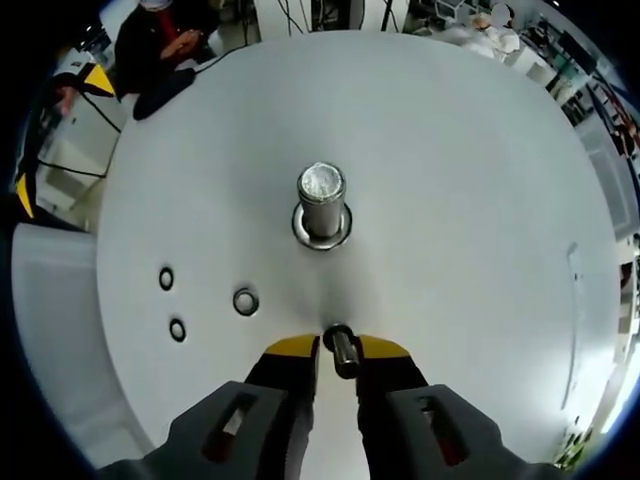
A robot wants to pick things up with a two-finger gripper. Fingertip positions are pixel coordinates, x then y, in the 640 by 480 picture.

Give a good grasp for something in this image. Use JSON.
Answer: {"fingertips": [[283, 207], [364, 216]]}

